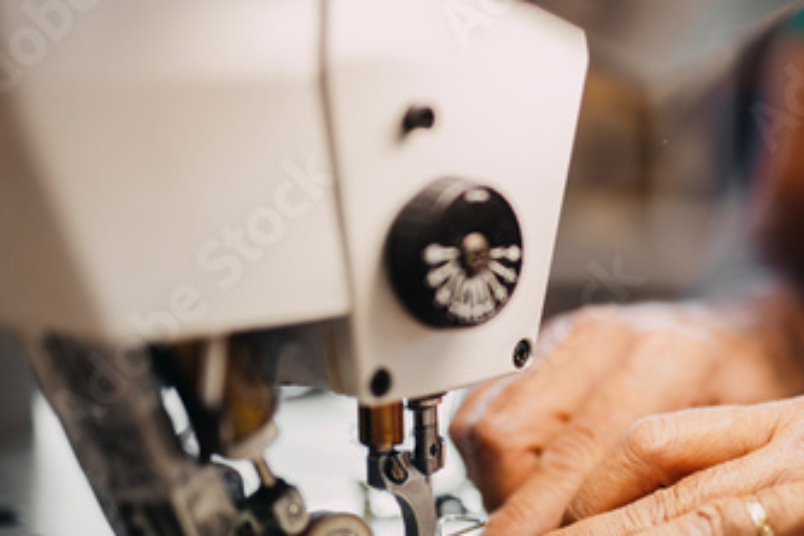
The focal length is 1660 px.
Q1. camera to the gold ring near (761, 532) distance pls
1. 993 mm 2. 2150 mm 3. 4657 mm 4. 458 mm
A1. 4

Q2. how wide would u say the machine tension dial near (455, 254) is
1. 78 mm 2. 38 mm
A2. 2

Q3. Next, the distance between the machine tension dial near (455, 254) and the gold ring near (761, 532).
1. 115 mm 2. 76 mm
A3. 1

